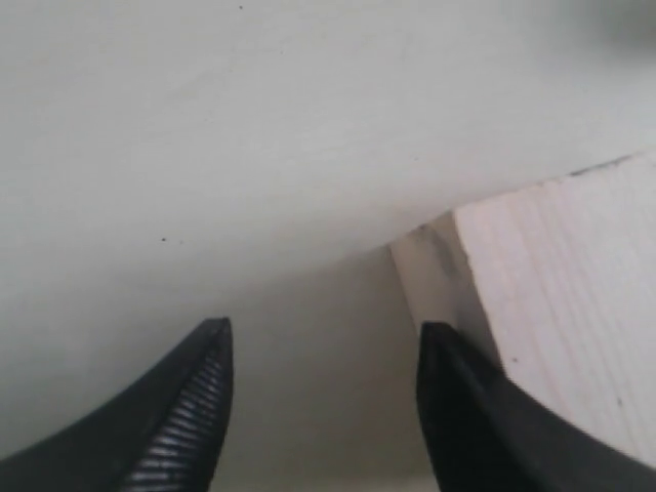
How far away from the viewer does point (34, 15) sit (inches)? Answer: roughly 7.2 in
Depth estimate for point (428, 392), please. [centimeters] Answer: roughly 10.9 cm
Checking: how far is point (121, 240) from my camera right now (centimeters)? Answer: roughly 17.3 cm
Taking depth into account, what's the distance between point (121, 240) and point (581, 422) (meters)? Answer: roughly 0.144 m
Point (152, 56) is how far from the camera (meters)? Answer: roughly 0.182 m
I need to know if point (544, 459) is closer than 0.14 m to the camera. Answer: yep
